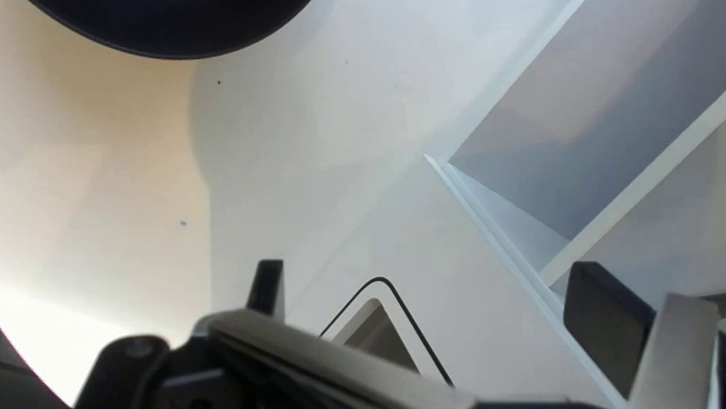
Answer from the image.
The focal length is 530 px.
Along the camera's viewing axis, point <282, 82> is 13.6 inches out.
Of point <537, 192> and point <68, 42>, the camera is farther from point <537, 192>.
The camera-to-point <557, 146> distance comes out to 13.3 inches.
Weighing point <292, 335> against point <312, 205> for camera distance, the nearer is point <292, 335>.
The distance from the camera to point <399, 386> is 3.4 inches.
